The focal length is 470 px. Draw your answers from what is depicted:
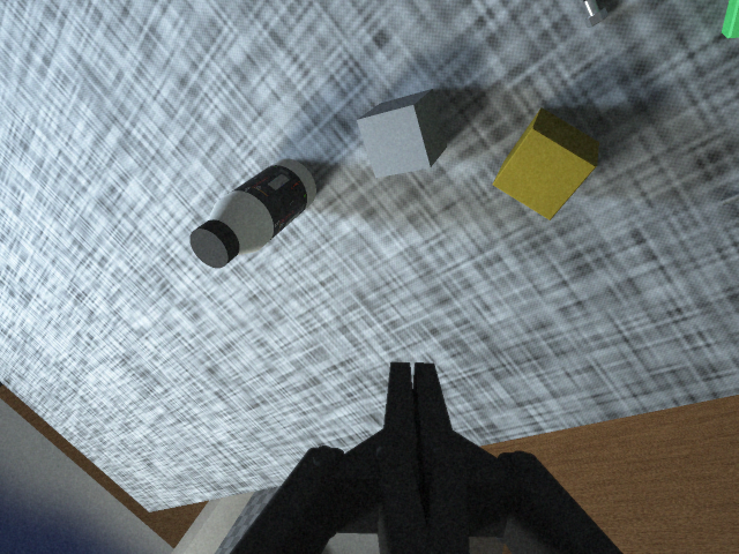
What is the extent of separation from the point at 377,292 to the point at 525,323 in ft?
0.419

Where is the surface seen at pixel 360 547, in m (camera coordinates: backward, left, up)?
(-1.381, 0.025, -0.792)

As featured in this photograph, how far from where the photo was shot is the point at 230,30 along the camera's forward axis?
337 millimetres

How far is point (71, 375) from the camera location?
2.616ft

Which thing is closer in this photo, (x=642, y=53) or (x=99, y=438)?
(x=642, y=53)

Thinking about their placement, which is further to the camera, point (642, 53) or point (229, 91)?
point (229, 91)

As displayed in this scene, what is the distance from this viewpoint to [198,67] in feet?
1.196

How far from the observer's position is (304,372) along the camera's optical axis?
52.8cm

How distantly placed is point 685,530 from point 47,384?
185.9cm

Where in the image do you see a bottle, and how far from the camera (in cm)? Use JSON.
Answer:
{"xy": [254, 212], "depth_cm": 32.0}

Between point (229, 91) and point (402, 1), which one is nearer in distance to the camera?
point (402, 1)

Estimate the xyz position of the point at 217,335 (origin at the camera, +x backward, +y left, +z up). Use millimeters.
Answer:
(-556, 179, -69)

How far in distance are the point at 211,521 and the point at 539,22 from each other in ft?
6.128

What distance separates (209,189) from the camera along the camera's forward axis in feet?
1.415

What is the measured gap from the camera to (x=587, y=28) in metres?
0.254

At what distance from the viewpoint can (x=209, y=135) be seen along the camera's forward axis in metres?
0.397

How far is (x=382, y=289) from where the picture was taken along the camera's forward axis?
41.4 cm

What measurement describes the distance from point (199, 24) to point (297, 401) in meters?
0.401

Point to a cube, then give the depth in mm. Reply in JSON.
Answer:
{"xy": [403, 134], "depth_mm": 287}

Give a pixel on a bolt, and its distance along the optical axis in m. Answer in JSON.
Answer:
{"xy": [594, 13], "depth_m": 0.243}

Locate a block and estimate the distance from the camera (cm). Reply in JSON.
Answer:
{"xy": [547, 164], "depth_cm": 26.2}
